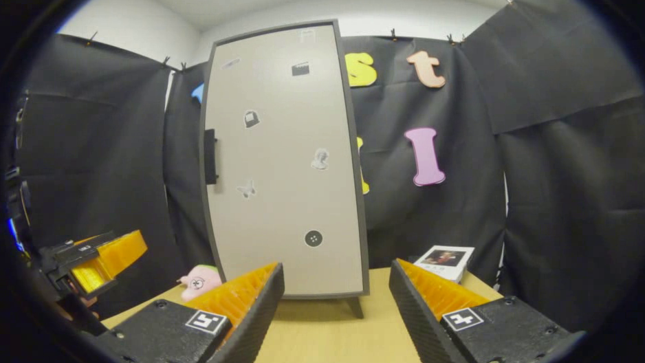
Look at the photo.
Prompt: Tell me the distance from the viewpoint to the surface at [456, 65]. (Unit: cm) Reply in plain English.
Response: In this image, the depth of the surface at [456, 65] is roughly 97.0 centimetres.

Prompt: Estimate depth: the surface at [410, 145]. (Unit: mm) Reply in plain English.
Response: The surface at [410, 145] has a depth from the camera of 1035 millimetres.

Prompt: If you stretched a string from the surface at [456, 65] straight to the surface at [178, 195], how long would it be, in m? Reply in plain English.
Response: The surface at [456, 65] and the surface at [178, 195] are 1.887 metres apart.

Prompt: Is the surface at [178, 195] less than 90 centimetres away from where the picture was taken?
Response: No.

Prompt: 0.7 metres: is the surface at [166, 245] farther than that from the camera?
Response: Yes.

